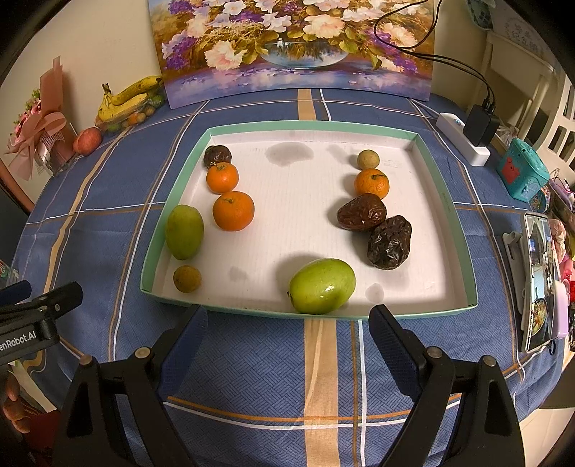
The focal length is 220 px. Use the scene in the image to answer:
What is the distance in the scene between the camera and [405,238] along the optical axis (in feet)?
0.54

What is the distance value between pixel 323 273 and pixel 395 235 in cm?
6.7

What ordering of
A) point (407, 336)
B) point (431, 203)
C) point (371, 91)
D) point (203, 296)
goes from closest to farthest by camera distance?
point (407, 336)
point (203, 296)
point (431, 203)
point (371, 91)

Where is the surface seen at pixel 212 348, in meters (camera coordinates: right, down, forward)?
(-0.061, 0.084, 0.160)

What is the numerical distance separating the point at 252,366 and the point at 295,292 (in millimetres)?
70

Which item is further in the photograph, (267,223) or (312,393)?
(267,223)

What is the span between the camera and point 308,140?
26.8 centimetres

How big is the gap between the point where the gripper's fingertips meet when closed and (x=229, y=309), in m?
0.05

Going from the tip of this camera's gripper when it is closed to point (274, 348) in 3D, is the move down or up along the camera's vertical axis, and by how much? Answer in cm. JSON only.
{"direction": "down", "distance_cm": 4.2}

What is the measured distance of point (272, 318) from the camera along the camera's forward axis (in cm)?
17.0

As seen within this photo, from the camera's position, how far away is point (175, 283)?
0.17m

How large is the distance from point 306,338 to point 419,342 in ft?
0.34

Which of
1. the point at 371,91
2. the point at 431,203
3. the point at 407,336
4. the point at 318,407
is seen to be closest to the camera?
the point at 407,336

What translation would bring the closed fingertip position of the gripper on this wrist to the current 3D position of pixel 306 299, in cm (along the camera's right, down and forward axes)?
(1.2, -0.1, 1.4)

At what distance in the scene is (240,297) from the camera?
0.590 feet

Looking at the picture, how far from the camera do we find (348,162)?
244 millimetres

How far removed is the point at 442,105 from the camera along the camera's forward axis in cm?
34.5

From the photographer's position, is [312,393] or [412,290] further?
[412,290]

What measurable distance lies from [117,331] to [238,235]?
167 mm

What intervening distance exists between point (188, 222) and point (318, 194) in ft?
0.43

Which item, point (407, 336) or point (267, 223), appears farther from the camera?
point (267, 223)

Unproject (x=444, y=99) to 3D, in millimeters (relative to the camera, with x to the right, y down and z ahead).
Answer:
(413, -383, 366)

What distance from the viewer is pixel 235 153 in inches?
10.45

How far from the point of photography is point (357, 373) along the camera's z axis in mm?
142

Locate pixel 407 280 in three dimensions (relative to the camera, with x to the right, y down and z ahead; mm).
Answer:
(107, 30, 174)

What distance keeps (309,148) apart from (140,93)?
454mm

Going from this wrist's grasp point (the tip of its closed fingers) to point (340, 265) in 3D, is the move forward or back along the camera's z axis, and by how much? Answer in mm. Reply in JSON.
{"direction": "forward", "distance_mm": 23}
